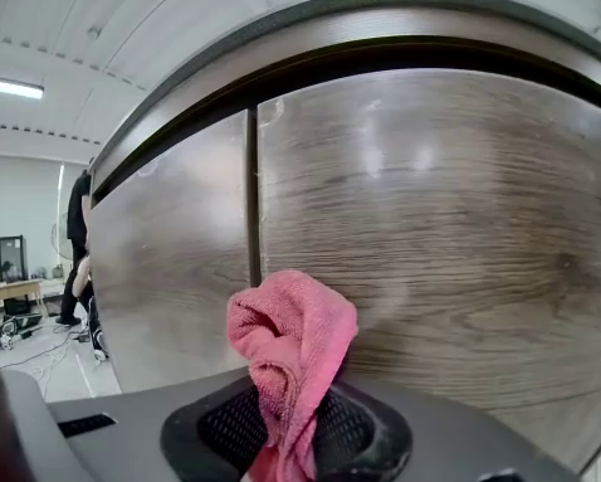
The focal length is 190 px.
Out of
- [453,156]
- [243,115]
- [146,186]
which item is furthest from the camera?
[146,186]

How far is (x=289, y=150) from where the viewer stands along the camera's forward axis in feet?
0.347

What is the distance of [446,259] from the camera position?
79 millimetres

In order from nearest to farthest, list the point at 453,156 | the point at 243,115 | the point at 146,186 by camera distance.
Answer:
1. the point at 453,156
2. the point at 243,115
3. the point at 146,186

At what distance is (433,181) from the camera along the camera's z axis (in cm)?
8.2

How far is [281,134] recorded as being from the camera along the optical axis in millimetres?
108

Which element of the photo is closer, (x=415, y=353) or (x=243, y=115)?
(x=415, y=353)

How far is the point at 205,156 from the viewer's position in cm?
13.2

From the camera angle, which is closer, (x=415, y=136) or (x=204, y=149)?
(x=415, y=136)

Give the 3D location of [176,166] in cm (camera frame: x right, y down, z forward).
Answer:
(-10.5, -6.7, 14.5)

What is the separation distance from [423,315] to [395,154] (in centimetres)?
8.2

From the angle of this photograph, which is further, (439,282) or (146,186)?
(146,186)

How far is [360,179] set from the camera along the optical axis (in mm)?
95

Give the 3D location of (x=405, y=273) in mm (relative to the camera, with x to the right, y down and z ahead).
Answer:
(52, 15, 86)

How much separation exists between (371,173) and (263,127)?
0.233 ft

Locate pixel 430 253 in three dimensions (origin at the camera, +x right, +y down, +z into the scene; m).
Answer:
(0.063, 0.004, 0.082)

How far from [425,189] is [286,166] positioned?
0.241 feet

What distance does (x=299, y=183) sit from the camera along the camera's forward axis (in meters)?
0.104

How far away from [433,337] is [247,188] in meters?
0.137

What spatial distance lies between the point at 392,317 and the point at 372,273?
2.6 cm

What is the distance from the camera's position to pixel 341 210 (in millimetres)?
98

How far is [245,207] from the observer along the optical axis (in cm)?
11.8
